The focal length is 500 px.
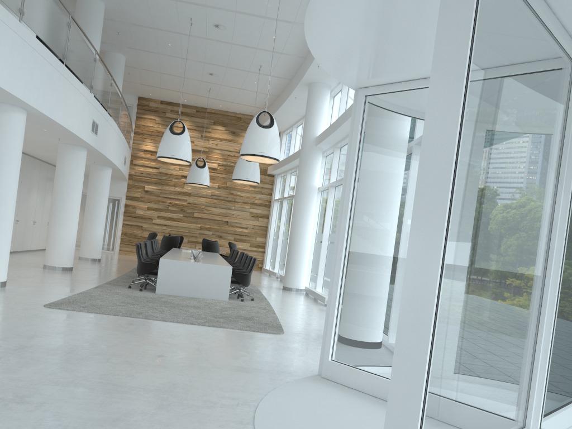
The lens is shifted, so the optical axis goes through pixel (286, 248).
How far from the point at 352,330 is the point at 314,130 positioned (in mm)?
10255

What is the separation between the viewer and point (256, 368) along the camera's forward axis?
5.34 metres

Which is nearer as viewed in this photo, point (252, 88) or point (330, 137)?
point (330, 137)

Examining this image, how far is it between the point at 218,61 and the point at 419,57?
12.3 meters

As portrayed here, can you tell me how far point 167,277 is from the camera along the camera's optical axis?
402 inches

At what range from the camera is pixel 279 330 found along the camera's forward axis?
25.4 feet

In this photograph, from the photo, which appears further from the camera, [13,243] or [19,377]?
[13,243]

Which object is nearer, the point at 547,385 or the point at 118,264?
the point at 547,385

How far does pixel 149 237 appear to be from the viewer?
59.2 feet

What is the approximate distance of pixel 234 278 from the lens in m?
10.7

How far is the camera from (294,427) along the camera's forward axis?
378 cm

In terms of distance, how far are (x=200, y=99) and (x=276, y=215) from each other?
18.7 feet

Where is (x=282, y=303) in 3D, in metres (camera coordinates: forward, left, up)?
(11.35, 0.07, -1.26)

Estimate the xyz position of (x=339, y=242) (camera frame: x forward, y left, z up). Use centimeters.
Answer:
(530, -57, 7)

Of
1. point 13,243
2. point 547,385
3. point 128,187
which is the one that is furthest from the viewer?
point 128,187

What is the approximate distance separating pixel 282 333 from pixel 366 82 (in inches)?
158

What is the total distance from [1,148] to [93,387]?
5.92 m

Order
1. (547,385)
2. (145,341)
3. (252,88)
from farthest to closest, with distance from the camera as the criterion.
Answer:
(252,88) > (145,341) > (547,385)

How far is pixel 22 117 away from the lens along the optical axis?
8.47m

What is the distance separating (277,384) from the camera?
4.86 m

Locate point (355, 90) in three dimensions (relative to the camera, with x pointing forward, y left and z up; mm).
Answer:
(5366, -753, 1718)

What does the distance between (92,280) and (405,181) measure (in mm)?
8389

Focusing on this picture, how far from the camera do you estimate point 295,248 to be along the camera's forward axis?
14505mm
